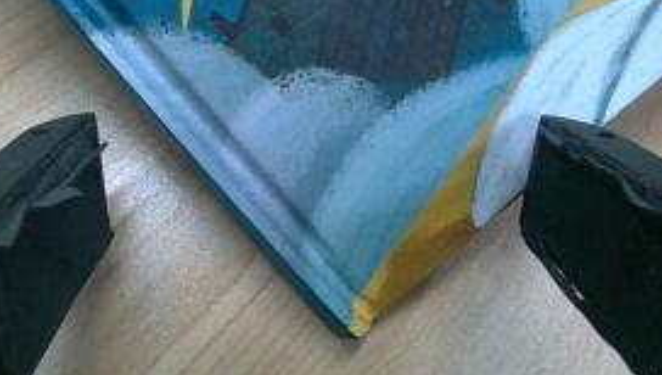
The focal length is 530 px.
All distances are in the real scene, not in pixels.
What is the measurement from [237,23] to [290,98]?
0.062ft

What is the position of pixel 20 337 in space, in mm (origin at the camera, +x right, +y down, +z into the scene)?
(-40, 19, 65)

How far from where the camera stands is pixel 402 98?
106 millimetres

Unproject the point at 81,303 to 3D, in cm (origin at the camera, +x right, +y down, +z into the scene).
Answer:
(-4.7, 2.2, 9.7)

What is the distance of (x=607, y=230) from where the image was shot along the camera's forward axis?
82 mm

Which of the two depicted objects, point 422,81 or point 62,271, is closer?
point 62,271

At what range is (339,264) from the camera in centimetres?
10.0

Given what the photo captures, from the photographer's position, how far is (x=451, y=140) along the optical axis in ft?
0.35

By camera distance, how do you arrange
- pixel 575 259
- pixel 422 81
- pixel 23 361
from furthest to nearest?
pixel 422 81
pixel 575 259
pixel 23 361

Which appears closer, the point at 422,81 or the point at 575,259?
the point at 575,259

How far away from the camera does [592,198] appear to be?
0.08 metres

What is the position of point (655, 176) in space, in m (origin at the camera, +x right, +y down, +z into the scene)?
(0.045, -0.002, 0.078)

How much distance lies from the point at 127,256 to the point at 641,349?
0.09m

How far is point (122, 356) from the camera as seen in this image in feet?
0.32

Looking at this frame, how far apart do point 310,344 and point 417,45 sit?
0.06 metres

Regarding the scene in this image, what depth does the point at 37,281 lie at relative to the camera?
6.8 cm

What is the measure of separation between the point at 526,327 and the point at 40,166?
99mm

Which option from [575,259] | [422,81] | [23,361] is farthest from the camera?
[422,81]

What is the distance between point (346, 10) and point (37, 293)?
0.07m

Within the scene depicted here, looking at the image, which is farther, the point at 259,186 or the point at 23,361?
the point at 259,186

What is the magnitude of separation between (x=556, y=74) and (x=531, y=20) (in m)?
0.02

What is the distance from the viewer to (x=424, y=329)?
0.11m

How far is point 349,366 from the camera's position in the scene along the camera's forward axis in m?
0.11
